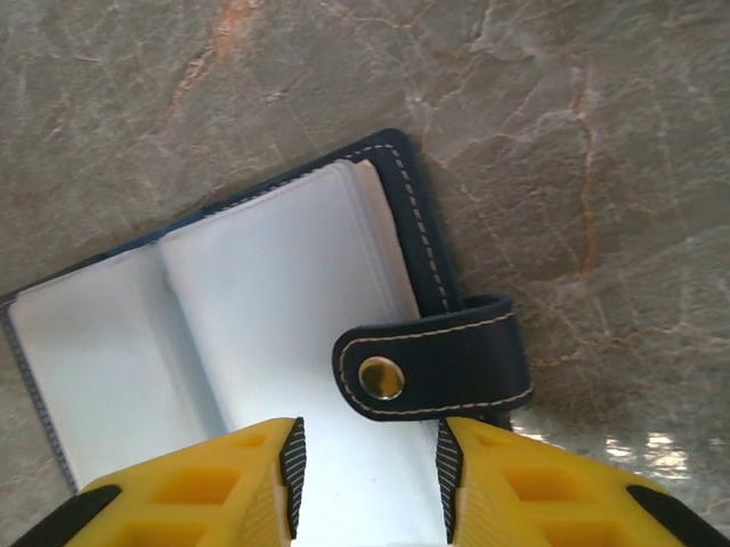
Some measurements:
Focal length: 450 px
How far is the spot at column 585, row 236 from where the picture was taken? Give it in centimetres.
9.2cm
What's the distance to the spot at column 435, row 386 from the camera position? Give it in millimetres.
88mm
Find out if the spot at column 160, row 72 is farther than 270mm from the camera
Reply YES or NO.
NO
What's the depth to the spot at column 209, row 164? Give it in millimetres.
121mm
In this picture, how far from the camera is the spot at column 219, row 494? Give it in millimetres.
70mm
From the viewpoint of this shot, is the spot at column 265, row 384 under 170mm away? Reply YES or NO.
YES
